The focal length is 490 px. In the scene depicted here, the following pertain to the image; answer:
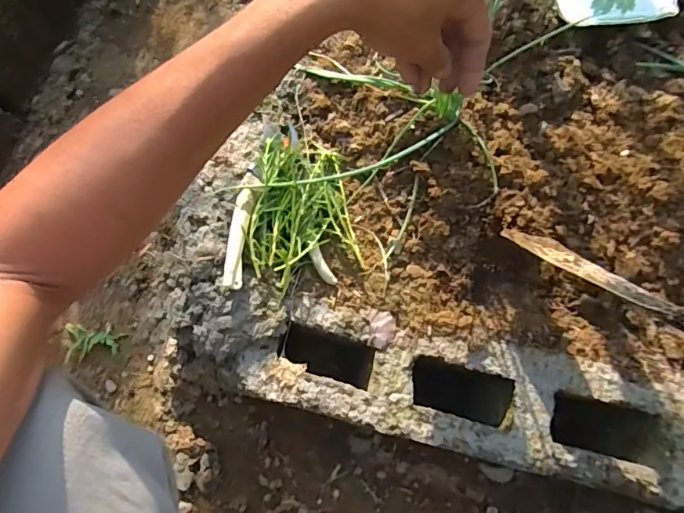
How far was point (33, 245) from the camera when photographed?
0.233 meters

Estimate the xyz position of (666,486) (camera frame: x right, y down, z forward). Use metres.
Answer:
(0.252, 0.179, 0.429)

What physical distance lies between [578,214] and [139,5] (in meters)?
0.665

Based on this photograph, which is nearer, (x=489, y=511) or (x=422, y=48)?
(x=422, y=48)

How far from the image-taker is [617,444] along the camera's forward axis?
0.485m

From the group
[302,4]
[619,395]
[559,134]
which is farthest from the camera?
[559,134]

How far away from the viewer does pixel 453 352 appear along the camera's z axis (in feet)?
1.433

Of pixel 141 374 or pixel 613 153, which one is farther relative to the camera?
pixel 141 374

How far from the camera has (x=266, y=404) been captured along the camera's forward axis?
57.2 cm

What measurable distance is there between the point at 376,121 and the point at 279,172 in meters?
0.106

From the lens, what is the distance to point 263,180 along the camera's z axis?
42.1 cm

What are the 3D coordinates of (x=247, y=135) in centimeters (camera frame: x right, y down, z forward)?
(-9.1, -11.7, 45.9)

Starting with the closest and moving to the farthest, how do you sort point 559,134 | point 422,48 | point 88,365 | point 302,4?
point 302,4, point 422,48, point 559,134, point 88,365

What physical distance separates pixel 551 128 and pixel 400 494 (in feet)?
1.369

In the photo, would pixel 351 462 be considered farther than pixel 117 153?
Yes

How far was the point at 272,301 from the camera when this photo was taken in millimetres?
427

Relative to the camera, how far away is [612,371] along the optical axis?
0.445 metres

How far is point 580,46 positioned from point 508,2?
103 mm

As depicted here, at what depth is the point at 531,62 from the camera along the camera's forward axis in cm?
48.0

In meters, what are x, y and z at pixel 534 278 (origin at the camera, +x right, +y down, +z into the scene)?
(0.170, 0.018, 0.463)

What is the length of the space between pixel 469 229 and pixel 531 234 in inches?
2.00

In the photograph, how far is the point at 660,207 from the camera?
44.8 centimetres

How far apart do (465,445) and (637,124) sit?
0.330 metres
